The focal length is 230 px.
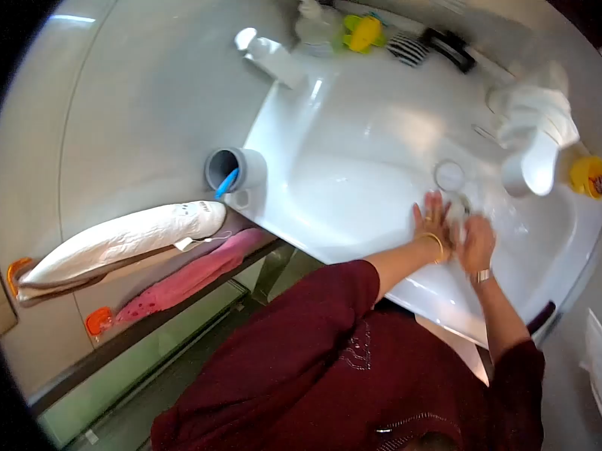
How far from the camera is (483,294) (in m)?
0.306

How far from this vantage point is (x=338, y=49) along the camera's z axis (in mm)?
325

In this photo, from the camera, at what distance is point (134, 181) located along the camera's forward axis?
391 mm

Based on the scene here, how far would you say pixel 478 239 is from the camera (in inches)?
12.77

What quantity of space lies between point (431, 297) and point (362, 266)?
0.727 feet

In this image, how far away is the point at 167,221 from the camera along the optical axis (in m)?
0.278

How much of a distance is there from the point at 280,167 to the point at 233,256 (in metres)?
0.275

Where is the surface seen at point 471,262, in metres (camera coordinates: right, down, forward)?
(0.306, 0.068, 0.335)

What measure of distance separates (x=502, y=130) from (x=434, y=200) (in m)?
0.299

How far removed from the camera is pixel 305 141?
1.392 feet

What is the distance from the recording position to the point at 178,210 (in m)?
0.301

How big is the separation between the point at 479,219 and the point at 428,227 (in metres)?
0.120

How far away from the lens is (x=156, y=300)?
14.36 inches

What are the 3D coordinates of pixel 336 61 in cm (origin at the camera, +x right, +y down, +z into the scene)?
(5.3, -30.5, 34.8)

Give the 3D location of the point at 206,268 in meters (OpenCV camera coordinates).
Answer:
(-0.220, 0.095, 0.496)

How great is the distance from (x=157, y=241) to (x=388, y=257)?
34.9 cm

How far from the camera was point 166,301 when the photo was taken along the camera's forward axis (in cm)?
39.3

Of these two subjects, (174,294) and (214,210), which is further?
(174,294)

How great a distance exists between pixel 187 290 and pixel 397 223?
0.481 meters
